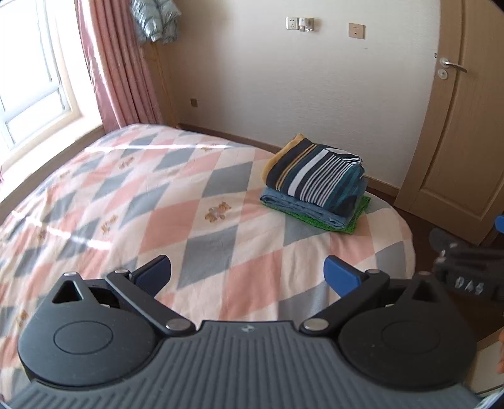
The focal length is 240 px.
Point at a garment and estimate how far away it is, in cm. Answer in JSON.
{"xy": [321, 175], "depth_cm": 57.0}
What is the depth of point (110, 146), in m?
1.040
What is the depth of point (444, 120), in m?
0.879
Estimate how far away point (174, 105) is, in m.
2.153
